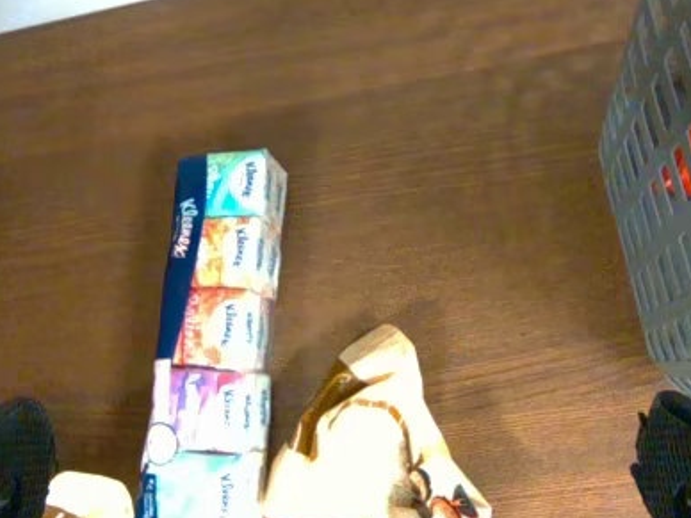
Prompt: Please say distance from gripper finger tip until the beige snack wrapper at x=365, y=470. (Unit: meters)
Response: 0.31

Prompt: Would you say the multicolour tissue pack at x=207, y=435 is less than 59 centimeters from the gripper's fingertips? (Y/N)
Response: Y

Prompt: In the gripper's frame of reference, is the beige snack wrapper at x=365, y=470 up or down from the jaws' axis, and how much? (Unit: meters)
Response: down: 0.24

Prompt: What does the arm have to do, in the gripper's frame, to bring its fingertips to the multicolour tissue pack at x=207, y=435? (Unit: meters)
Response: left: 0.10 / down: 0.22 / forward: 0.21

